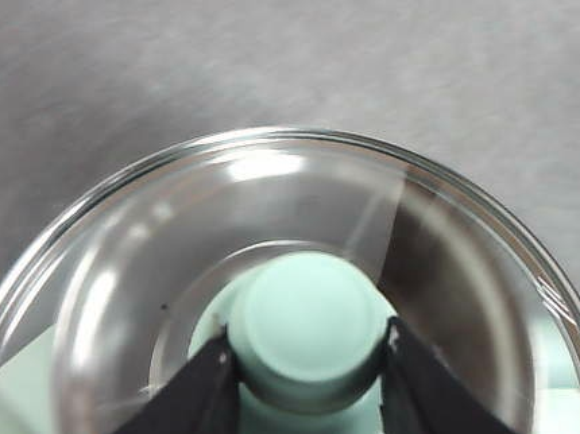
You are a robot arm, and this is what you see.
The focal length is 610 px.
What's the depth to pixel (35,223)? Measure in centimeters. 35.5
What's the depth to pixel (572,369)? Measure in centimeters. 16.2
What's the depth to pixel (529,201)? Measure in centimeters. 38.3
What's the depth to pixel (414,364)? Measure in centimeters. 9.9
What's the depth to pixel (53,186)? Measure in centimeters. 36.4
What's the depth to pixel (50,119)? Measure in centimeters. 38.0
